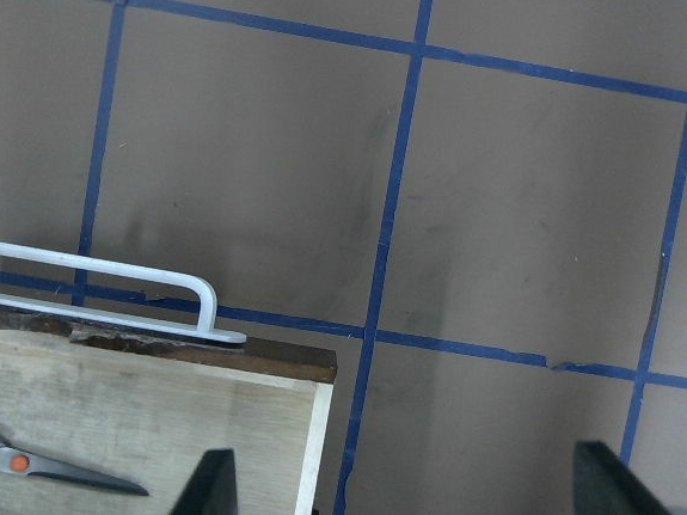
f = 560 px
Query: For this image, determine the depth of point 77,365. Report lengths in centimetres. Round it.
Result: 36 cm
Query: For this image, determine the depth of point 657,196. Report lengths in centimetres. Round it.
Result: 46 cm
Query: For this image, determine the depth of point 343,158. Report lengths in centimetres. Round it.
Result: 45 cm
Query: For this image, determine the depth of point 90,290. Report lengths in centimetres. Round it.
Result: 46 cm
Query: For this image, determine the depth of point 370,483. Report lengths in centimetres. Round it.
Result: 47 cm
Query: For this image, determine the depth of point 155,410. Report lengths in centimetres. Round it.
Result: 36 cm
